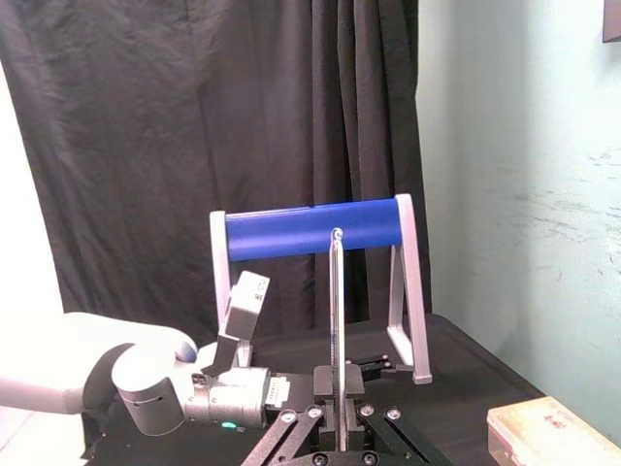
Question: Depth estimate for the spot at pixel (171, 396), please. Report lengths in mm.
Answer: 367 mm.

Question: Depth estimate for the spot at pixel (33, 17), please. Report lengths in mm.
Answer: 1265 mm.

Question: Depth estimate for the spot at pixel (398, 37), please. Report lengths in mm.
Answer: 847 mm.

